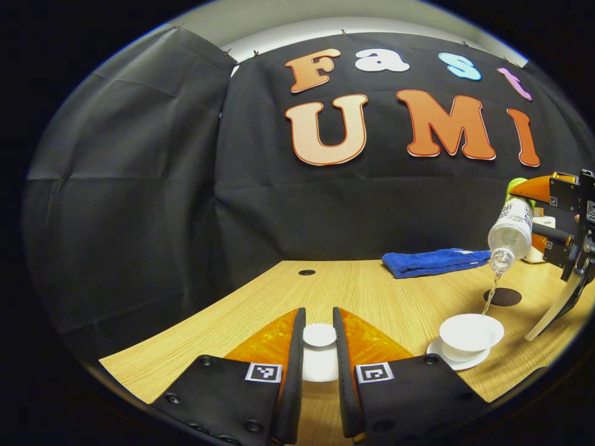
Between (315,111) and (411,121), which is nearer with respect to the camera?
(411,121)

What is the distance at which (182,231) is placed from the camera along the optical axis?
58.6 cm

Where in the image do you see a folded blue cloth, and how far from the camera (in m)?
(434, 261), 0.479 m

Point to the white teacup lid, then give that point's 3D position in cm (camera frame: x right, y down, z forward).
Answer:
[319,337], at (1.1, 7.6, 9.8)

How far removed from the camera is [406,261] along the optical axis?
50.3 centimetres

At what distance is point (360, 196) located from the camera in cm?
64.3

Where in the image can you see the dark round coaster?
[502, 297]

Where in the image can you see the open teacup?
[470,334]

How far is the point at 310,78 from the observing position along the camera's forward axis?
636 millimetres

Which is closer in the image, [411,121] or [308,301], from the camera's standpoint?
[308,301]

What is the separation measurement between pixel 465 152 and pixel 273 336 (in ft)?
2.572

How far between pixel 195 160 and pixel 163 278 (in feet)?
1.558

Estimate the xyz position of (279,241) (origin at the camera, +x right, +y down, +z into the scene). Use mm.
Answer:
(-70, 81, 772)

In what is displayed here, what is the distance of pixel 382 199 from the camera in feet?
2.032

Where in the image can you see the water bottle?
(512, 232)

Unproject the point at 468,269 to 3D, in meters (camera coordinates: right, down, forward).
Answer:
(0.507, 0.160, 0.412)

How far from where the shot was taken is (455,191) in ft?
1.678

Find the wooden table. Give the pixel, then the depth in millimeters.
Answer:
(365, 291), 436 millimeters

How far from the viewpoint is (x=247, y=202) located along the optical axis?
75.4 cm

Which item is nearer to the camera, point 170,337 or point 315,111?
point 170,337

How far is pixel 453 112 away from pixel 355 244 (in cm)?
70.3

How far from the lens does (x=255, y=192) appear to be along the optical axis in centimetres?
74.8

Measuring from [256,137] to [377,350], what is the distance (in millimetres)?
826
